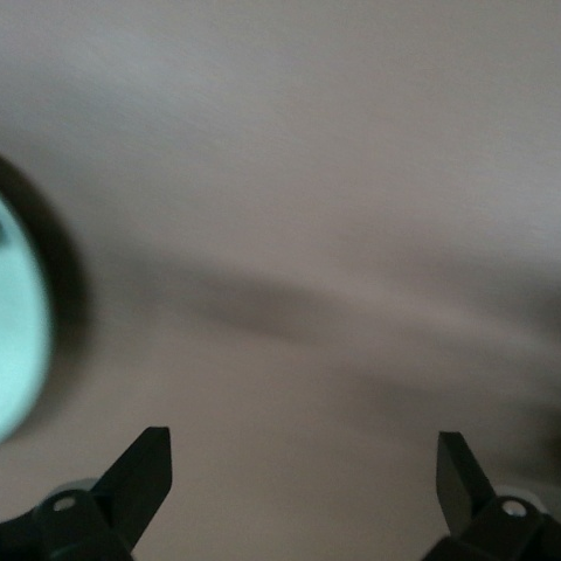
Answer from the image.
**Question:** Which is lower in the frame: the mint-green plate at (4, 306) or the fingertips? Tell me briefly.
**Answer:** The fingertips are lower in the frame.

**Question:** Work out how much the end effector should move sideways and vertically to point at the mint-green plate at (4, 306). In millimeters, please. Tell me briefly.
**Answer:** 178 millimetres to the left and 42 millimetres up, roughly.

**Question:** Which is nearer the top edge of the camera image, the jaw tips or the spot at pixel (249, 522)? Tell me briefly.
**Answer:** The jaw tips are nearer the top of the camera image than the spot at pixel (249, 522).

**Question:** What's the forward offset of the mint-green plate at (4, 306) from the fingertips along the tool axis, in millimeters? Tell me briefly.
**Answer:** Roughly 96 millimetres ahead of the tips.

